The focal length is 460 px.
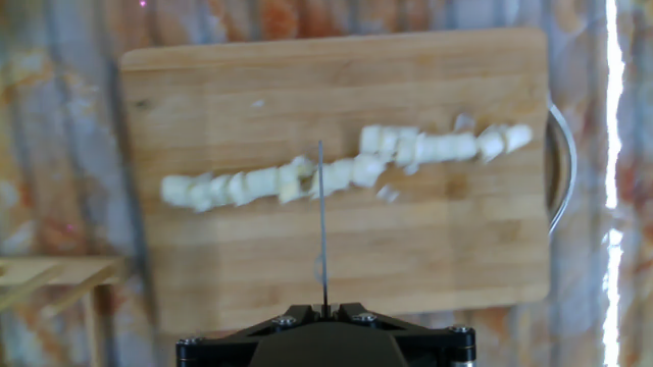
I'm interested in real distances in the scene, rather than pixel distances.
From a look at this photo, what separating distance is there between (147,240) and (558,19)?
38.8cm

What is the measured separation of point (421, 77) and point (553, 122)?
4.91 inches

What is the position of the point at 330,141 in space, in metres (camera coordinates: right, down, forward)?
(0.000, -0.040, 0.375)

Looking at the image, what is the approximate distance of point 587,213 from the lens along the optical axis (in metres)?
0.415

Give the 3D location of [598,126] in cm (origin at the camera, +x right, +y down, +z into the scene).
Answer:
(23.4, -5.5, 40.3)

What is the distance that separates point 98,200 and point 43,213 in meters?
0.047

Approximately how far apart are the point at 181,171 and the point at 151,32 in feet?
0.374

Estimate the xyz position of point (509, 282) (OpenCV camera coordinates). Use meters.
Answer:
(0.157, 0.081, 0.405)

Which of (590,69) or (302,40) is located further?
(590,69)

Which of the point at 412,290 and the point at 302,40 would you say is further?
the point at 412,290

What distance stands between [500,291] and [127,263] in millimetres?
326

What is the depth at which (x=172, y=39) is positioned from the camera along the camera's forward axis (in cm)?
37.2

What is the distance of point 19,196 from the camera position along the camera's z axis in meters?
0.385

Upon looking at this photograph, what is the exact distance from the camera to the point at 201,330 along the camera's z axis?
0.395 metres

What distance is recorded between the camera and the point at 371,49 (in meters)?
0.366

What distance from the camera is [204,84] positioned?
1.189 feet

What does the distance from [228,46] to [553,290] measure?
35.6cm

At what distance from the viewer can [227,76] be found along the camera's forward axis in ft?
1.190

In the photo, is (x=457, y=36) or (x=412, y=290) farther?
(x=412, y=290)

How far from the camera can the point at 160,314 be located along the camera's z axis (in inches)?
15.40

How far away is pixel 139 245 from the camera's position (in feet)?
1.304
